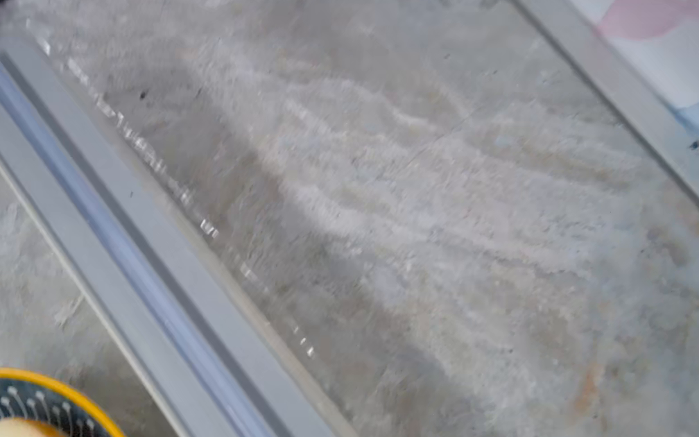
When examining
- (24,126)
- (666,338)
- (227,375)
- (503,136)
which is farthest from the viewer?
(503,136)

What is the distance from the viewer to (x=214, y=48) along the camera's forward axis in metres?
0.322

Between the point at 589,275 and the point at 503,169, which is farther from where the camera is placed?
the point at 503,169

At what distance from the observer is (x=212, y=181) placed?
0.287 metres

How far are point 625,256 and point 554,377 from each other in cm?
7.4

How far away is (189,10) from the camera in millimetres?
334

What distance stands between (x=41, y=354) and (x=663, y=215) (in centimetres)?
36.1

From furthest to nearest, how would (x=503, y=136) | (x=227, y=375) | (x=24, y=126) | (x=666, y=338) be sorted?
1. (x=503, y=136)
2. (x=666, y=338)
3. (x=24, y=126)
4. (x=227, y=375)

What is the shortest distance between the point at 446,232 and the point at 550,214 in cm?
5.8

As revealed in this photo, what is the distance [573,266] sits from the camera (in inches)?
10.48

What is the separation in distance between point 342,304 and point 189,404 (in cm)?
10.2

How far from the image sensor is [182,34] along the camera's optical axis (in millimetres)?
327

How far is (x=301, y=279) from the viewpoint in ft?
0.869

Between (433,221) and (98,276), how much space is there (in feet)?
0.589

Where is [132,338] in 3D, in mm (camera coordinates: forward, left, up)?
(194, 97, -50)

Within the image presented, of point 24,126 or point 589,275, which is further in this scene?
point 589,275

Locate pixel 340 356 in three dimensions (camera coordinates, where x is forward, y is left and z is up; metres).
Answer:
(0.248, 0.006, -0.071)

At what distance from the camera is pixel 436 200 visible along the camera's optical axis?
0.280 m

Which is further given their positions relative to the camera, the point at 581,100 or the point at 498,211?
the point at 581,100

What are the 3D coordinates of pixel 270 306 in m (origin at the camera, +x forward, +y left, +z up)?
(0.258, 0.047, -0.047)

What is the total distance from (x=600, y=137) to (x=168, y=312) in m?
0.256

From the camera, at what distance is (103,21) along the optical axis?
0.335 metres

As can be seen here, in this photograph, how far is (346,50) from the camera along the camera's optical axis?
1.043 ft
